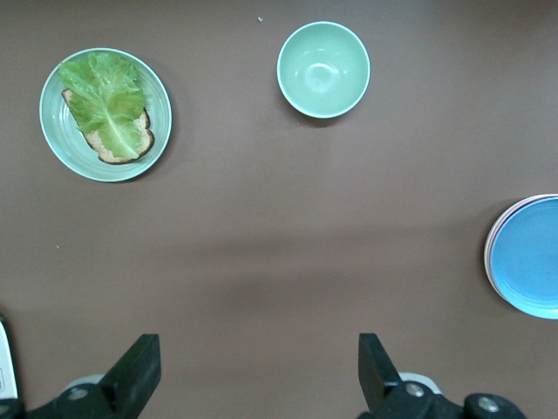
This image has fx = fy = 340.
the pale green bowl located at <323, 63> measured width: 14 cm
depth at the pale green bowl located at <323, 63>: 52 cm
